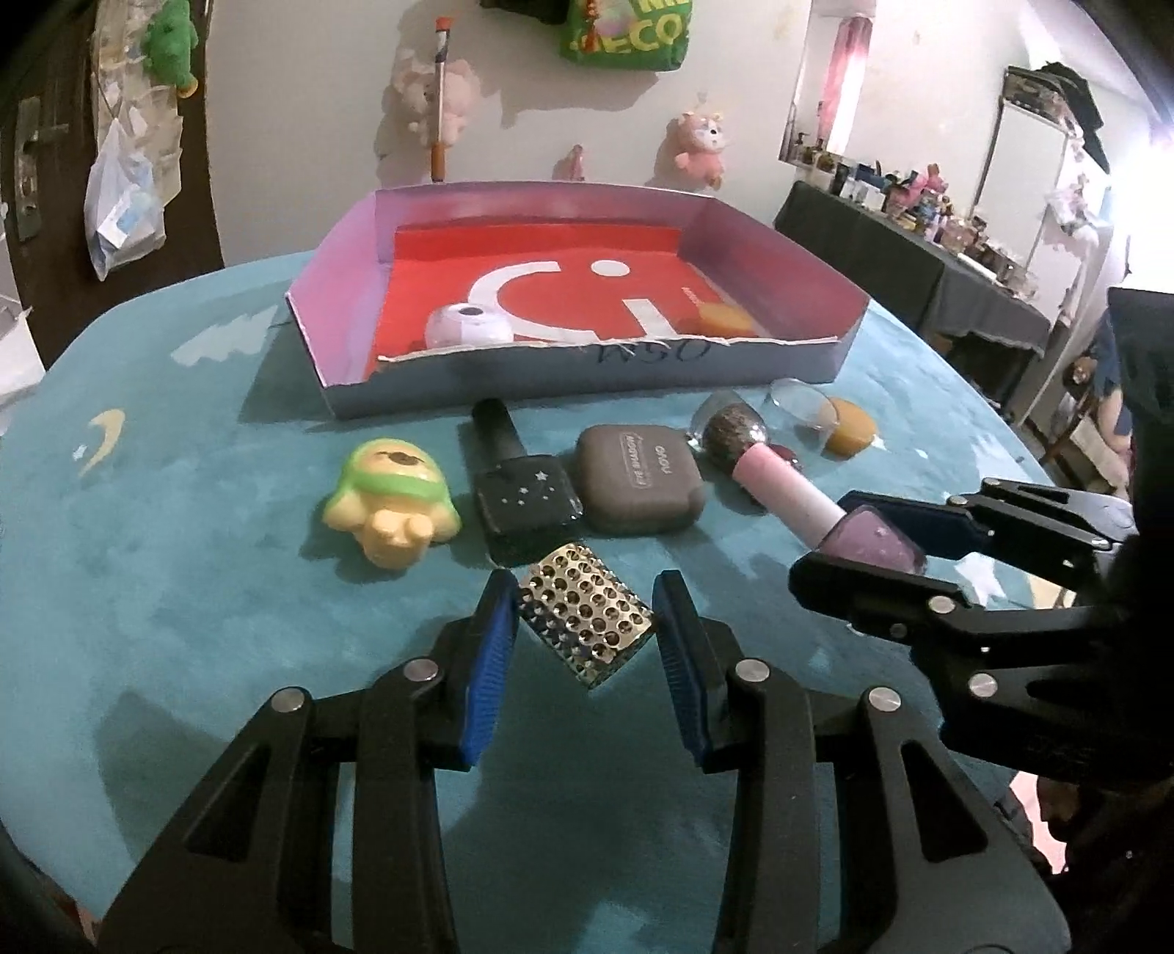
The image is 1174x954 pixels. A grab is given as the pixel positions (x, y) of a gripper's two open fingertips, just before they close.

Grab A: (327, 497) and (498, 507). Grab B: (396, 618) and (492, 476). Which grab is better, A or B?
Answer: A

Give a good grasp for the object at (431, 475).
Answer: [[353, 595], [447, 459]]

